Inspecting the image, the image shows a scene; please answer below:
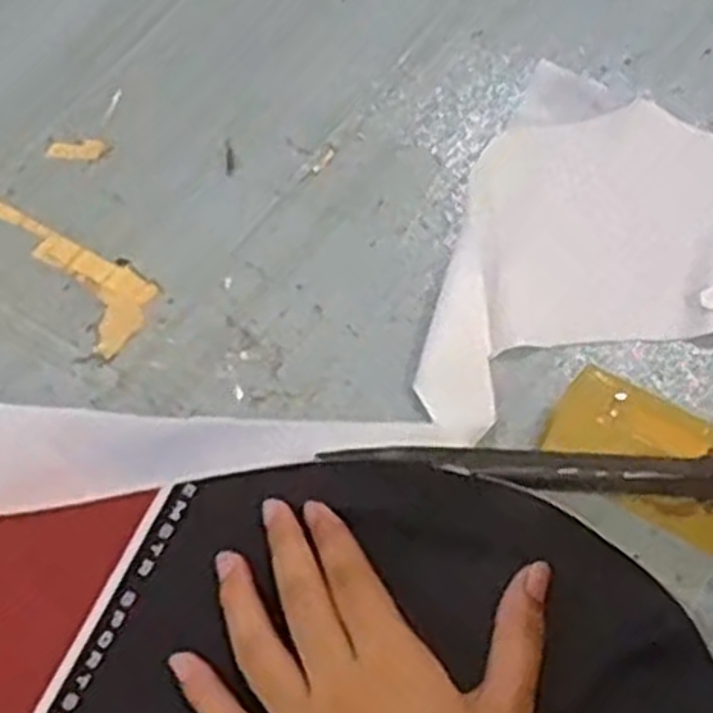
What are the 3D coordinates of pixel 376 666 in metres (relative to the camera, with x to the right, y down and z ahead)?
(0.007, 0.101, 0.325)

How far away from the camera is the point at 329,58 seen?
518 mm

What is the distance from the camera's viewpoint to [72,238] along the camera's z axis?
0.488 m

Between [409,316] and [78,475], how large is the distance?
14.7cm

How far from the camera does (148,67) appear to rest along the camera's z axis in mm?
530

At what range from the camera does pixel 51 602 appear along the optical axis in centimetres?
39.4

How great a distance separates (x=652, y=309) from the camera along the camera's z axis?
40.6cm

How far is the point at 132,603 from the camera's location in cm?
38.5

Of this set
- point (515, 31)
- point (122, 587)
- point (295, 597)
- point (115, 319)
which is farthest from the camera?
point (515, 31)

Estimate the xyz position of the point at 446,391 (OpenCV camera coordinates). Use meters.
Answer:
(0.037, 0.014, 0.397)

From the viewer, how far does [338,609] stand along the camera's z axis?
0.342 metres

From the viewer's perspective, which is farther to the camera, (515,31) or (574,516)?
(515,31)

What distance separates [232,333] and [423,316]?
82 millimetres

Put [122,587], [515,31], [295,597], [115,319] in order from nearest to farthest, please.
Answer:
[295,597], [122,587], [115,319], [515,31]

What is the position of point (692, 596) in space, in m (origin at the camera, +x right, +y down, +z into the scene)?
(0.120, 0.086, 0.343)

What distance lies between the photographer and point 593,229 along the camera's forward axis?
42.7 centimetres

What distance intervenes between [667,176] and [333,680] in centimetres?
26.3

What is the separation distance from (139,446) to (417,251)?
141mm

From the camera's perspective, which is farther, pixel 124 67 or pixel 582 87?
pixel 124 67

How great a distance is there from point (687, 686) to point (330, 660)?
0.122 m

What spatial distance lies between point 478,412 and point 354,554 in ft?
0.243

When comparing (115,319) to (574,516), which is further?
(115,319)

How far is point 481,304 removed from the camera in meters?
0.418
